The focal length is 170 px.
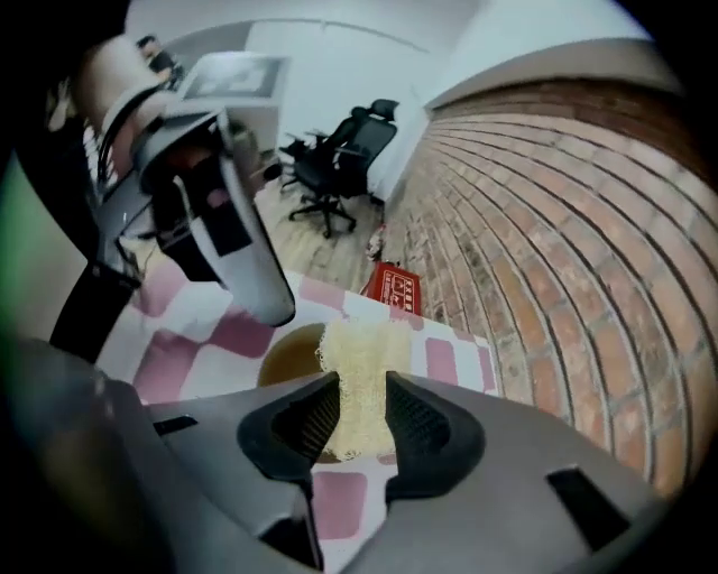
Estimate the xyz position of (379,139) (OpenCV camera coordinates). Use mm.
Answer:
(148, -1237, 1130)

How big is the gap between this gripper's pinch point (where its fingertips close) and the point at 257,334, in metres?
0.128

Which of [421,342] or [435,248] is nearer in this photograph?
[421,342]

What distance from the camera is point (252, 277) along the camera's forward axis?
86 mm

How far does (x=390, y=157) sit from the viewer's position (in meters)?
1.945

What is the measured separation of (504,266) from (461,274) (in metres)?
0.147

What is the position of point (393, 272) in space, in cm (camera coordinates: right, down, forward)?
(12.7, -6.9, 68.0)

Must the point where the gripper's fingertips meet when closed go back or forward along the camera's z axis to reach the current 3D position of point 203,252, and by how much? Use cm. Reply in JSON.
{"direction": "back", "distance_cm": 3.7}

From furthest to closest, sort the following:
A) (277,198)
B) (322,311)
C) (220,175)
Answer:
(277,198), (322,311), (220,175)

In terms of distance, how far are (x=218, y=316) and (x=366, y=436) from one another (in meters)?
0.193

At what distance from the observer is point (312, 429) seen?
7.1 centimetres

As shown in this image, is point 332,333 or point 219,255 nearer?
point 219,255

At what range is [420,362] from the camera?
23.0cm

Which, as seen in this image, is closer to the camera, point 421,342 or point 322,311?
point 322,311

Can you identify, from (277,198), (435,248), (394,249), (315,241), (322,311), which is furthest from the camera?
(277,198)

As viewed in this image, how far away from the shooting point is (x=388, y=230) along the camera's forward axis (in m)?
1.585

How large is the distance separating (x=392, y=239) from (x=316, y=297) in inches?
49.56

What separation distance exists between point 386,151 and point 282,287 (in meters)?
2.606

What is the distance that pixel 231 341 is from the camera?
15.5cm

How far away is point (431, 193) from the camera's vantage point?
0.909 meters

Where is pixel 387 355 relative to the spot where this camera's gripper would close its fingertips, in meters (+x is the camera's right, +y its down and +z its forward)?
(0.026, -0.005, 0.011)

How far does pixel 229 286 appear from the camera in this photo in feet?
0.267

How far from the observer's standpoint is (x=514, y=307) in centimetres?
29.2

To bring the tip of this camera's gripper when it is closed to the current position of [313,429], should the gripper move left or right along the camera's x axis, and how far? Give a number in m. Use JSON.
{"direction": "left", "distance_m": 0.018}

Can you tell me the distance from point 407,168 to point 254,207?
2.272m

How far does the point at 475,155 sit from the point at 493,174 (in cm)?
22.9

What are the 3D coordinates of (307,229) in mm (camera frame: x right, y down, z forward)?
(-498, -564, 1494)
